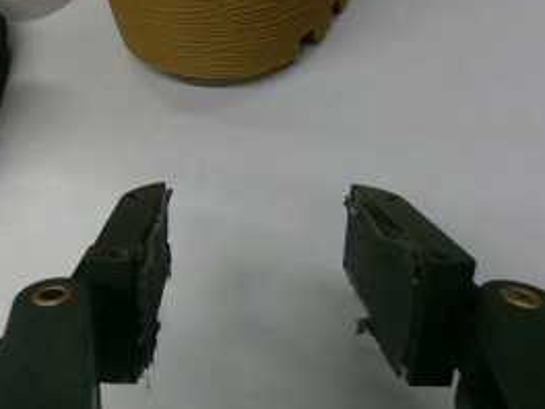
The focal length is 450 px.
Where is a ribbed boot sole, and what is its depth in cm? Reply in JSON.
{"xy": [219, 7], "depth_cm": 13.6}
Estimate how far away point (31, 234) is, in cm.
14.7
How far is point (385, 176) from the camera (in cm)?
13.3
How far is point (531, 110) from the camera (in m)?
0.13
